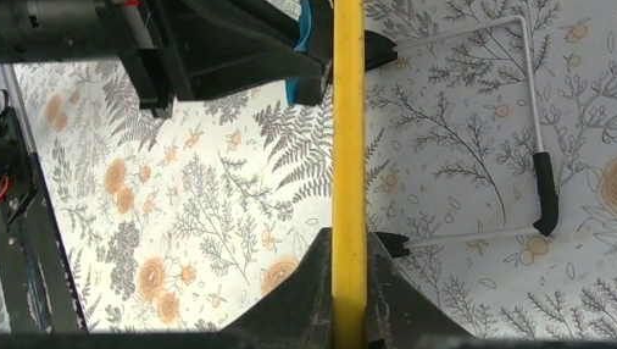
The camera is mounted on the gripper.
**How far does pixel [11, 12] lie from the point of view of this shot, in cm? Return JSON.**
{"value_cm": 26.8}

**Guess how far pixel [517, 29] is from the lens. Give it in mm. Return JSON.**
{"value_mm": 350}

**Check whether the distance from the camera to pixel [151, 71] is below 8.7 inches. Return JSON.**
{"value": false}

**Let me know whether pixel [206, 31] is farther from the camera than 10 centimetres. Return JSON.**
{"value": true}

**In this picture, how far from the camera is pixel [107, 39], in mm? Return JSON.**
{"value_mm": 273}

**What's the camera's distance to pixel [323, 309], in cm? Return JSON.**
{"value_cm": 9.2}

